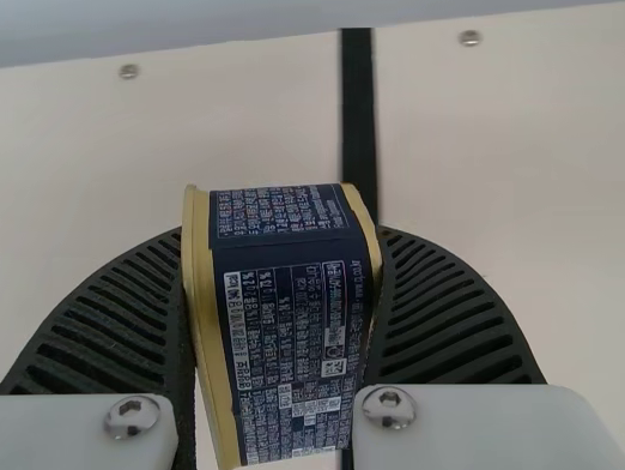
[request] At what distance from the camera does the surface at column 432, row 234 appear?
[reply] 27.8 cm.
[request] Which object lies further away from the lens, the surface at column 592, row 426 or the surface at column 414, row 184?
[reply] The surface at column 414, row 184.
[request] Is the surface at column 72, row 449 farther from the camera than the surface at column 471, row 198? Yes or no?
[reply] No.
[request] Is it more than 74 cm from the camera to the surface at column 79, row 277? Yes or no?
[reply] No.
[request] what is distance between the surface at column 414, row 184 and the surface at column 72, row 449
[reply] 25.9 cm.
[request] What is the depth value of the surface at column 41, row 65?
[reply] 38.2 cm.
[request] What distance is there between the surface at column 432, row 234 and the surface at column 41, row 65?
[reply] 33.8 cm.
